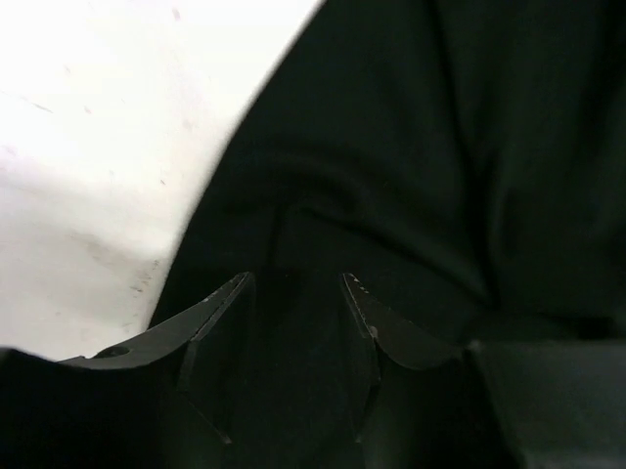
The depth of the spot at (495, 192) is 18.9 centimetres.
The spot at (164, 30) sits 14.5 centimetres from the camera.
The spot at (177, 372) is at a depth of 7.0 centimetres.
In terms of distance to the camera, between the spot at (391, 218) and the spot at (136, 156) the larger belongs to the spot at (391, 218).
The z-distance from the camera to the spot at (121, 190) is 15.0 centimetres.
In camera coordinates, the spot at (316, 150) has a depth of 16.4 centimetres.
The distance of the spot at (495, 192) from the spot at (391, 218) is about 5.6 centimetres.
